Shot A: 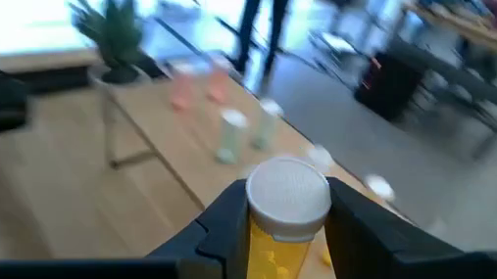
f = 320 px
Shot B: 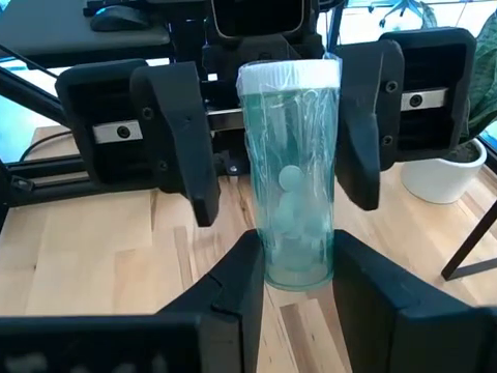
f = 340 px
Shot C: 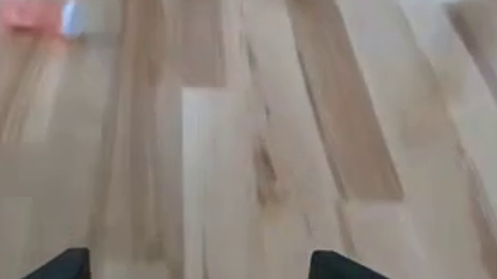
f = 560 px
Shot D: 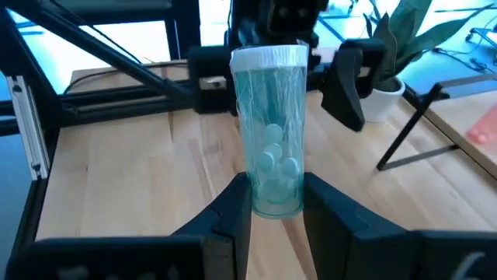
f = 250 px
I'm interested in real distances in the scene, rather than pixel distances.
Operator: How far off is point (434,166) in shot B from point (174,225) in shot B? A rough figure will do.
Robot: approximately 36 centimeters
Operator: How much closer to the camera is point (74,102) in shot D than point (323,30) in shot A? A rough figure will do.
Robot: 340 centimeters
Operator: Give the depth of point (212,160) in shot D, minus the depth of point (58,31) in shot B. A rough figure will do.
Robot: -30 centimeters
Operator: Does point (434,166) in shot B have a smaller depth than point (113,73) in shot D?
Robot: yes
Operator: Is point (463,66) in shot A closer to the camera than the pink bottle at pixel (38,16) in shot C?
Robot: no
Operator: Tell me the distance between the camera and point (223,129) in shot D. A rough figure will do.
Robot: approximately 48 centimeters
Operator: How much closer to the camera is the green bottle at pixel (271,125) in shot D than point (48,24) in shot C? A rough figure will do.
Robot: 33 centimeters
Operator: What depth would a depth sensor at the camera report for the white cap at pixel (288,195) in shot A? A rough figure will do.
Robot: approximately 9 centimeters
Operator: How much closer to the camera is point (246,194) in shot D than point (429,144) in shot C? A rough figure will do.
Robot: 30 centimeters
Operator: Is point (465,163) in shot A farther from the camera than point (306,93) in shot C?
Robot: yes
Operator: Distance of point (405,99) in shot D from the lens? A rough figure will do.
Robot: approximately 59 centimeters
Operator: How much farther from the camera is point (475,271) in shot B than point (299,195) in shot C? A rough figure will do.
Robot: 6 centimeters
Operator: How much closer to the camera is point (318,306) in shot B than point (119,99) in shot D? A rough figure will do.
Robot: 12 centimeters
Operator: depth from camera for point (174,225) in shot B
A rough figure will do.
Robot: approximately 45 centimeters
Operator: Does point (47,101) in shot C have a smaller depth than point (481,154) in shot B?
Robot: yes
